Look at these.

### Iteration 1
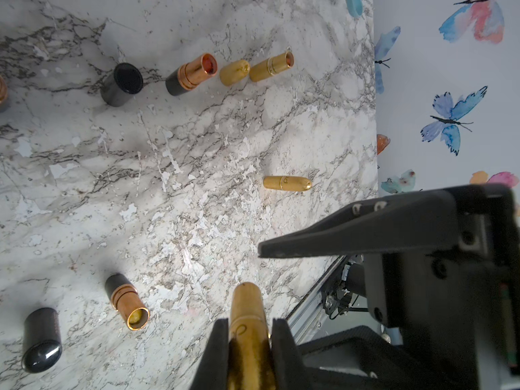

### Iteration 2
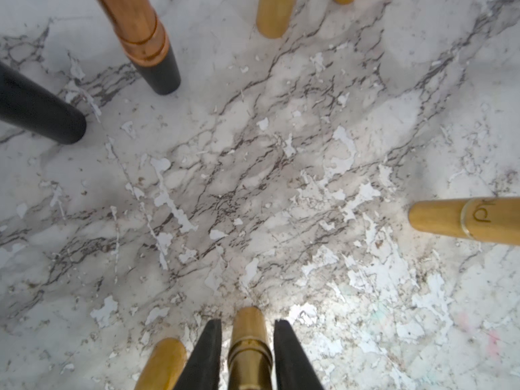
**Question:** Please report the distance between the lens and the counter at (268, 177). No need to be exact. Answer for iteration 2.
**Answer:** approximately 13 centimeters

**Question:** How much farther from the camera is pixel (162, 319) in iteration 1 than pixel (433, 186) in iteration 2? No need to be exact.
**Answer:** 9 centimeters

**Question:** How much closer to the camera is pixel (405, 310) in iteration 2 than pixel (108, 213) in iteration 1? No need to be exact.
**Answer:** 5 centimeters

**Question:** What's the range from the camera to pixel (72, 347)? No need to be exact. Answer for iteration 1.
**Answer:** approximately 18 centimeters

